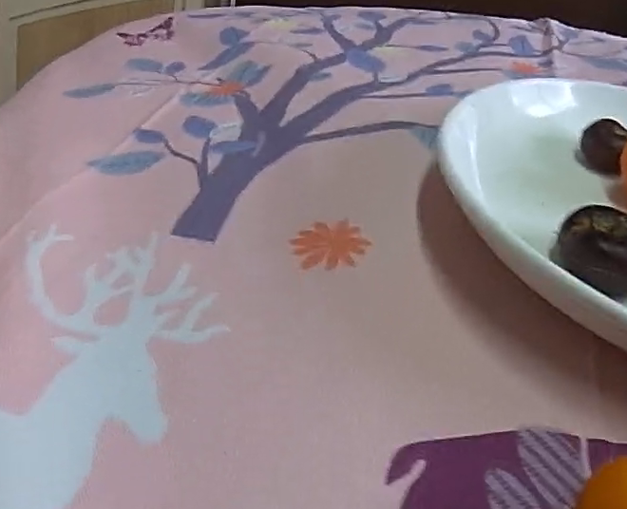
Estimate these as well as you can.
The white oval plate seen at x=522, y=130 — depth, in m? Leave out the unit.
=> 0.295
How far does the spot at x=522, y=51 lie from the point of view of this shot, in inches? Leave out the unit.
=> 18.0
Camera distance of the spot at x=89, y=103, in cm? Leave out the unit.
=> 38.7
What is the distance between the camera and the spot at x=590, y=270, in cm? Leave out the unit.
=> 19.6
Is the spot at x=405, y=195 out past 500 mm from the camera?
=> no
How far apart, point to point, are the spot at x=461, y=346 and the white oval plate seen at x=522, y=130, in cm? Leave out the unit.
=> 15.5
